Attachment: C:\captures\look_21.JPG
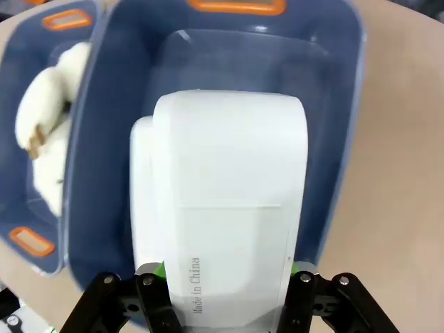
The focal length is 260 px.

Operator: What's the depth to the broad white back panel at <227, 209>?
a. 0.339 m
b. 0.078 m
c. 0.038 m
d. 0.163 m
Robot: b.
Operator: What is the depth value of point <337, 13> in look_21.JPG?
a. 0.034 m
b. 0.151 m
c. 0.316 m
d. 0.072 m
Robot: b.
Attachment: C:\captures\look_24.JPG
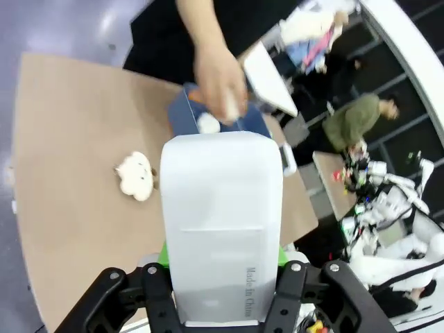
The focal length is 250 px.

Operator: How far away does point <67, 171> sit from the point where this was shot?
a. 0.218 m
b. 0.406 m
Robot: b.
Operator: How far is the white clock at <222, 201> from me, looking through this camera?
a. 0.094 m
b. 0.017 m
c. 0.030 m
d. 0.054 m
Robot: a.
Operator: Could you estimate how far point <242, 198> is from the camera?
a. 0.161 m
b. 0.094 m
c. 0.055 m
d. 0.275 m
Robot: b.
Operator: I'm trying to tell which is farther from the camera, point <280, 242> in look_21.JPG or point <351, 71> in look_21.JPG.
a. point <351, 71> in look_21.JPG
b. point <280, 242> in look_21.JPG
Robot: a.
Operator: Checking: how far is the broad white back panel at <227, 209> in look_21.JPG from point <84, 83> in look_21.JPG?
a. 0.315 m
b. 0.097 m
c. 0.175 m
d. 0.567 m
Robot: c.
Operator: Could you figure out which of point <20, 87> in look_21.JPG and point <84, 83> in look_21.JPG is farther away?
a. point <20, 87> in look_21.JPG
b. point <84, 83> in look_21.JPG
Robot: a.
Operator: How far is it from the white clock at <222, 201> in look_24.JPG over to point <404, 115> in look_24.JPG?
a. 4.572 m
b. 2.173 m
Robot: a.
